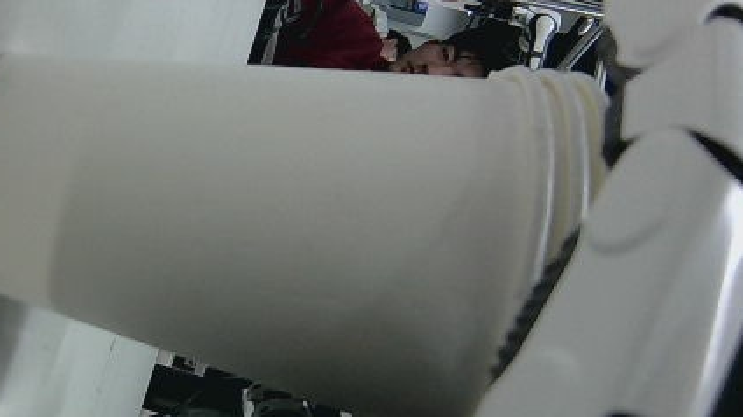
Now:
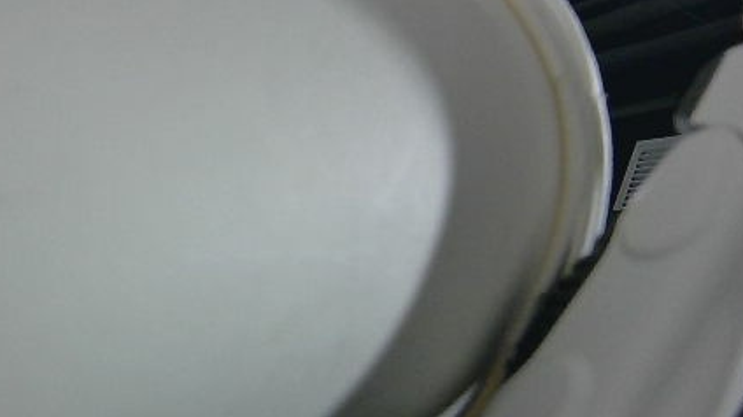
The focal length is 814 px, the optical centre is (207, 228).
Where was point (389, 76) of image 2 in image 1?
out of view
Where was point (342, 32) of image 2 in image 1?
out of view
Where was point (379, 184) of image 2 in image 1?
out of view
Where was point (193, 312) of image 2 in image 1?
out of view
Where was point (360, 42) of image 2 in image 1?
out of view
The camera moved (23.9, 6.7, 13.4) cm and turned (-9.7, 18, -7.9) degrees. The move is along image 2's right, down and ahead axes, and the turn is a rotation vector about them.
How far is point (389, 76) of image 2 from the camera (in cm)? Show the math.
Same point in image 1: out of view, so can't triangulate
Depth ≈ 11.0 cm
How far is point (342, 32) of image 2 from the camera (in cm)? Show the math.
Same point in image 1: out of view, so can't triangulate
Depth ≈ 11.0 cm
